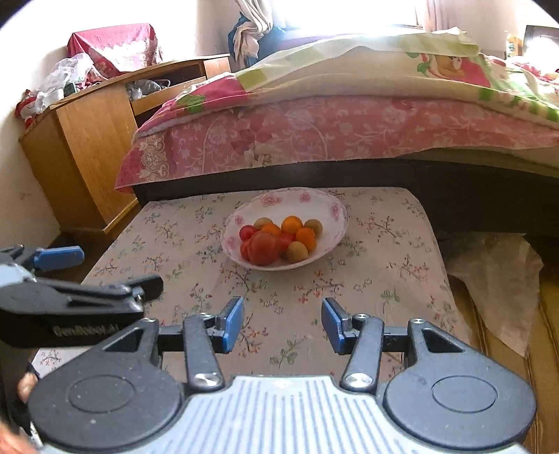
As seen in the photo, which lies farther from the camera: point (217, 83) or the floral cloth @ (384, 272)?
Point (217, 83) is deeper.
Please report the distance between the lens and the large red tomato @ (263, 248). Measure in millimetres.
The depth is 312 millimetres.
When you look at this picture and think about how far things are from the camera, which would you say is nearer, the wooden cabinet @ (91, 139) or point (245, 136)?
point (245, 136)
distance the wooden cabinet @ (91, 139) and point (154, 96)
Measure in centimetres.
The distance is about 39.5 centimetres.
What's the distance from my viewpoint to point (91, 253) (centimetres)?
Maybe 95.3 centimetres.
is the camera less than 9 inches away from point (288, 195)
No
